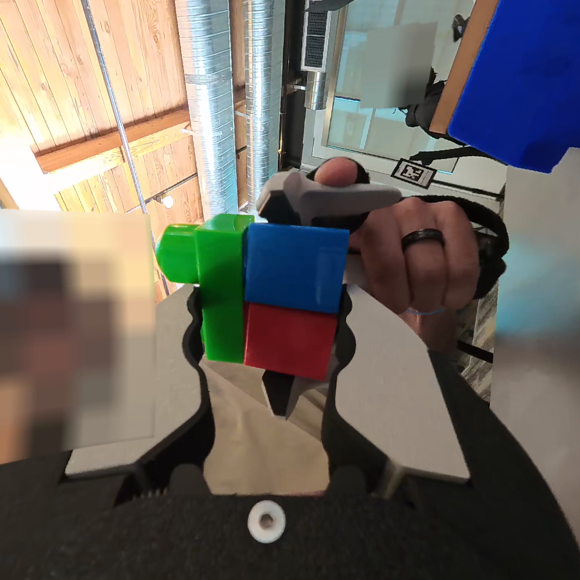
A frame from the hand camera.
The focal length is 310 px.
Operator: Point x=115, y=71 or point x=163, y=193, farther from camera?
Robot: Point x=163, y=193 is further away.
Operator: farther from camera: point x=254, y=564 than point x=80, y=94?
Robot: nope
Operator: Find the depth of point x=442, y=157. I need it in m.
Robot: Its depth is about 1.99 metres.
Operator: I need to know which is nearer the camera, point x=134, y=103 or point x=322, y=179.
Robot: I'd say point x=322, y=179.
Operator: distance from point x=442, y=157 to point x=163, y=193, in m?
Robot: 2.76 metres or so.
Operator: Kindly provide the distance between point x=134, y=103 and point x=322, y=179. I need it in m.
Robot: Best guess: 3.40 metres.
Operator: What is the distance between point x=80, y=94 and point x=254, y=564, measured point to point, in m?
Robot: Approximately 3.20 metres.
